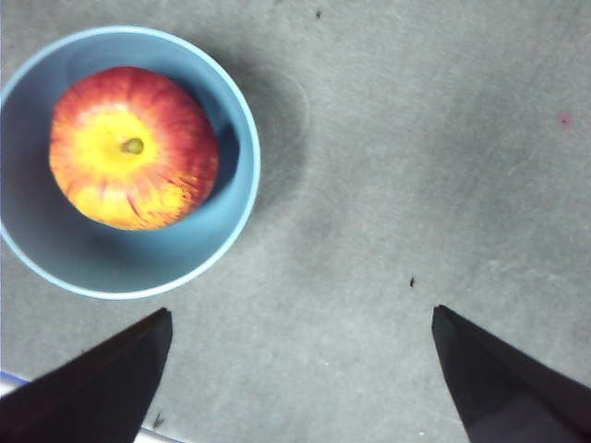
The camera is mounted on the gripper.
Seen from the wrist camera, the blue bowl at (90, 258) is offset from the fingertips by 10.3 centimetres left.
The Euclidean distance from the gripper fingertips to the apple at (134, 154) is 10.7 centimetres.
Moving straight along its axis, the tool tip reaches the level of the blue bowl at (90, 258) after 7.8 centimetres.
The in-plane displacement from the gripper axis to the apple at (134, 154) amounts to 7.2 centimetres left and 3.4 centimetres up.
